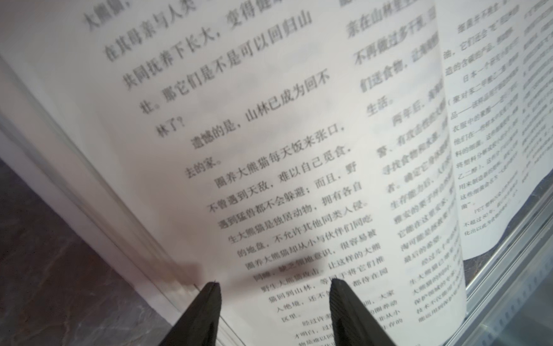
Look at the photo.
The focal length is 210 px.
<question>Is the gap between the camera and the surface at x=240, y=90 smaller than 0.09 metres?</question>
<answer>yes</answer>
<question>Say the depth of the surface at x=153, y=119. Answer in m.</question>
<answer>0.074 metres</answer>
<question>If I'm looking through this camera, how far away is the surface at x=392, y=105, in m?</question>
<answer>0.078 metres</answer>
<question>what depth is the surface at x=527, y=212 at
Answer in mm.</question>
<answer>226 millimetres</answer>
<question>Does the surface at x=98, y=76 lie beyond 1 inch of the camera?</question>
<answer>yes</answer>
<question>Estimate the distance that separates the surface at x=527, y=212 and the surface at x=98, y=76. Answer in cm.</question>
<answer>36.6 centimetres</answer>
